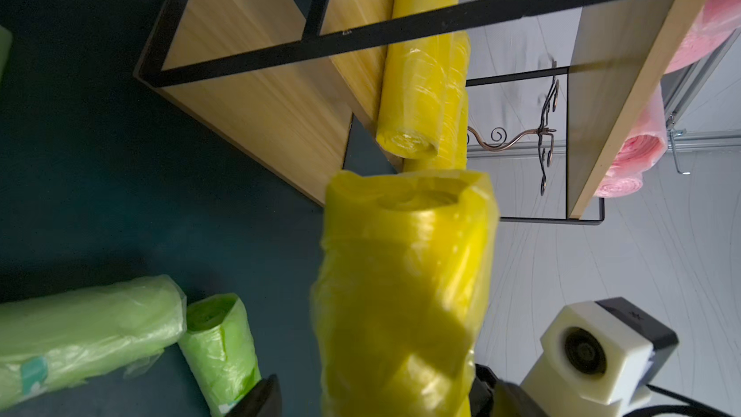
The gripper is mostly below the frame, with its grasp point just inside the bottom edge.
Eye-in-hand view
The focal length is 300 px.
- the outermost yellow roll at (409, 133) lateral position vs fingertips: Right: 15 mm
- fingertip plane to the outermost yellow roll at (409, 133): 156 mm
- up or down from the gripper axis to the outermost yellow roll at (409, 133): Up
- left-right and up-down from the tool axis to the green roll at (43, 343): Left: 188 mm; down: 37 mm
